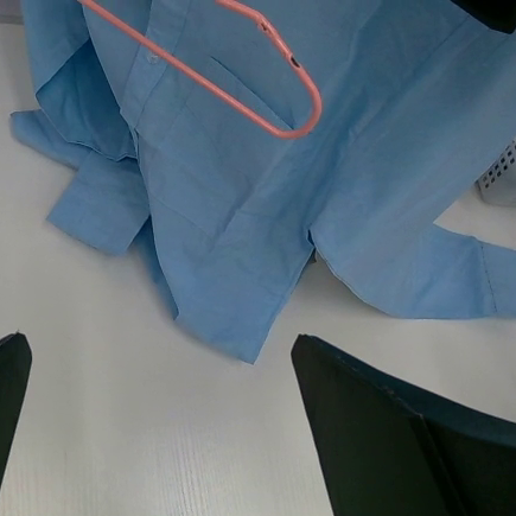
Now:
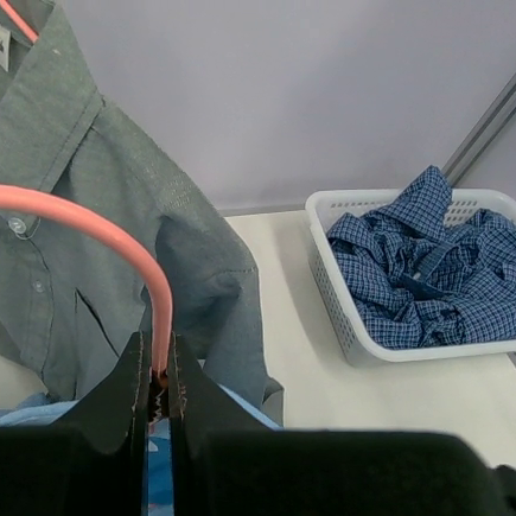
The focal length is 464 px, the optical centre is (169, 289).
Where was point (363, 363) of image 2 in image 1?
[503, 200]
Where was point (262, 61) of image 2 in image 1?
out of view
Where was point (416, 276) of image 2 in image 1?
out of view
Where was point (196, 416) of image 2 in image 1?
on the gripper
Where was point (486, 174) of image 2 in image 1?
out of view
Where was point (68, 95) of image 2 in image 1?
out of view
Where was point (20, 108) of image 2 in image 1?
out of view
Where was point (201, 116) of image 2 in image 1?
out of view
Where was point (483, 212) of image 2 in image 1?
out of view
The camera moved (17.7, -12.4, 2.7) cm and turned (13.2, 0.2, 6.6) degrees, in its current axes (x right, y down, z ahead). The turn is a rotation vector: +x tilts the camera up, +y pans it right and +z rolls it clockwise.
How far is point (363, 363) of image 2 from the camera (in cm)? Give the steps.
In image 1: (503, 200)
Lens distortion: small
Without the rotation = (503, 200) rotated by (-13.2, -0.2, -6.6) degrees = (486, 271)
Parallax in x = 486 − 363 = 123 px
Pixels from centre = 486 − 169 = 317 px
Depth = (focal length × move right − pixels from centre × move ahead) / parallax = (464 × 17.7 − 317 × 2.7) / 123 = (8212.8 − 855.9) / 123 = 7356.9 / 123 = 59.8 cm
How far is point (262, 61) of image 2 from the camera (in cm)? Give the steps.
In image 1: out of view, so can't triangulate
Estimated depth ≈ 55.8 cm
